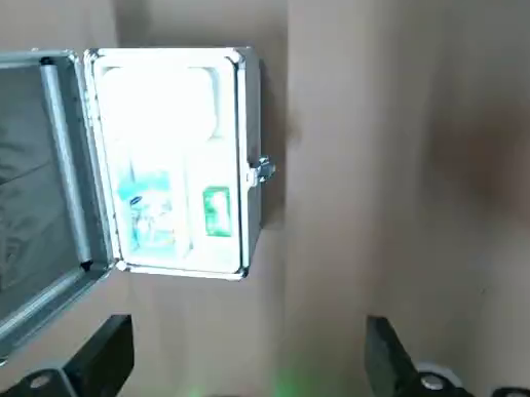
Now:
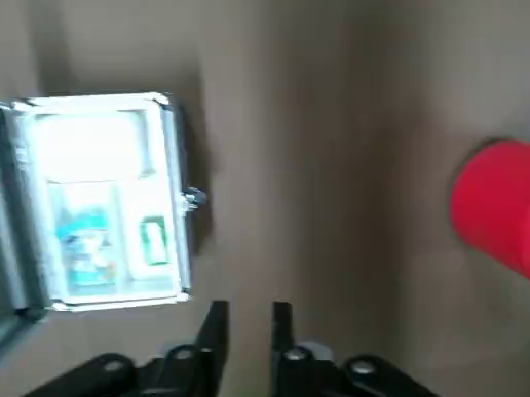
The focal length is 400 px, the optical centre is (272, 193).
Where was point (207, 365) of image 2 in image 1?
on the gripper
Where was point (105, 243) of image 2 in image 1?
[168, 208]
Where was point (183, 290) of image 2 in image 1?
[242, 268]
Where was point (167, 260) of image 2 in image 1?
[230, 233]
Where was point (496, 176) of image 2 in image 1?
out of view
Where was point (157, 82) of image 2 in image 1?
[238, 35]
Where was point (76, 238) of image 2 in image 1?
[140, 199]
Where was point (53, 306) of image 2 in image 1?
[116, 265]
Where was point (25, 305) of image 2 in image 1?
[89, 259]
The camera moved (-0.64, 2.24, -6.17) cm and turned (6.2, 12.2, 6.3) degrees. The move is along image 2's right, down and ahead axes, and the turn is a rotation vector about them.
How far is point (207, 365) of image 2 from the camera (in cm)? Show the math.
Same point in image 1: it moves with the camera, so can't triangulate
Depth by eye ≈ 12.2 cm
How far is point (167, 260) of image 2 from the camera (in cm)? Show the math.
Same point in image 1: (230, 233)
Lens distortion: small
Without the rotation = (230, 233) rotated by (-6.2, -12.2, -6.3) degrees = (147, 290)
Disparity in y = 290 - 260 = 30 px
Pixels from centre = 290 - 193 = 97 px
Depth = (focal length × move down - pixels from centre × move ahead) / disparity = (400 × 2.24 - 97 × (-6.17)) / 30 = (896 - (-598.49)) / 30 = 1494.49 / 30 = 49.8 cm
